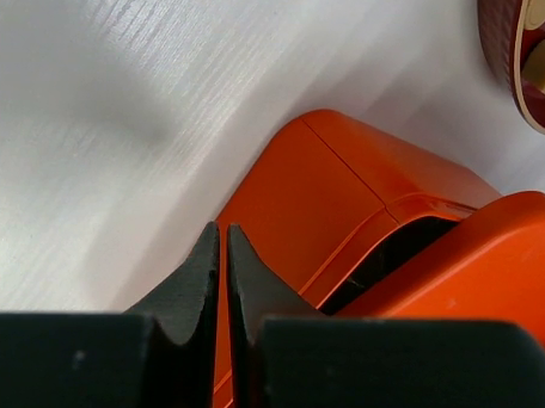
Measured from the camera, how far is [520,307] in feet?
0.69

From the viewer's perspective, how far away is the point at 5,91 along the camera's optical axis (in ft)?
0.38

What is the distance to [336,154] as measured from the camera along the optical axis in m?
0.16

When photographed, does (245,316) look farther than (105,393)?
Yes

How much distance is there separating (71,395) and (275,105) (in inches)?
5.87

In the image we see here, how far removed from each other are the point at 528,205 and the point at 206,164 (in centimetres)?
11.0

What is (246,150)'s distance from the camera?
17.9cm

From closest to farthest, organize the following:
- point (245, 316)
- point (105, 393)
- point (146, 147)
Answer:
point (105, 393), point (245, 316), point (146, 147)

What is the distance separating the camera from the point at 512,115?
0.27m

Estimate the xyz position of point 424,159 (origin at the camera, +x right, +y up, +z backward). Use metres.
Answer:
(0.068, 0.020, -0.216)

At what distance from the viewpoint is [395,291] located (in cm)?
16.4

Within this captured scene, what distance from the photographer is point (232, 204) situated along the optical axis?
192mm

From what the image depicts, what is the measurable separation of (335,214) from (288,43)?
5.9 centimetres

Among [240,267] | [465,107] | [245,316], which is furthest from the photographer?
[465,107]

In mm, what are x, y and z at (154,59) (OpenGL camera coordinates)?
(-34, 42, -132)

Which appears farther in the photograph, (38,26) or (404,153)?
(404,153)

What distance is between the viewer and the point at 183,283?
0.315ft

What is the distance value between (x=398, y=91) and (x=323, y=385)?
18.8 centimetres

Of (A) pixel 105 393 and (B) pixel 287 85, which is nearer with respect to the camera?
(A) pixel 105 393

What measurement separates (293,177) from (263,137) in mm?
20

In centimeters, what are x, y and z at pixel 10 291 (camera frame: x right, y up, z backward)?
(-9.5, -3.2, -16.4)

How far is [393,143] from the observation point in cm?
20.3
